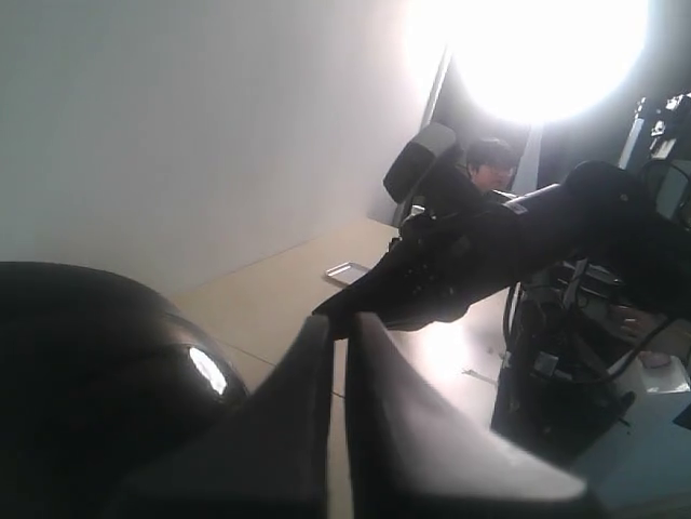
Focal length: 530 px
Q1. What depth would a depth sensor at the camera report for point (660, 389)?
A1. ~4.0 ft

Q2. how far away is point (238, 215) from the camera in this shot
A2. ~4.0 ft

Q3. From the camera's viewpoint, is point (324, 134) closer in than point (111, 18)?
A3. no

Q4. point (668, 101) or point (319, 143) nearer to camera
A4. point (668, 101)

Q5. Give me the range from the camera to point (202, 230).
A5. ~3.6 ft

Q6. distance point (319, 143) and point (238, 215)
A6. ~1.2 ft

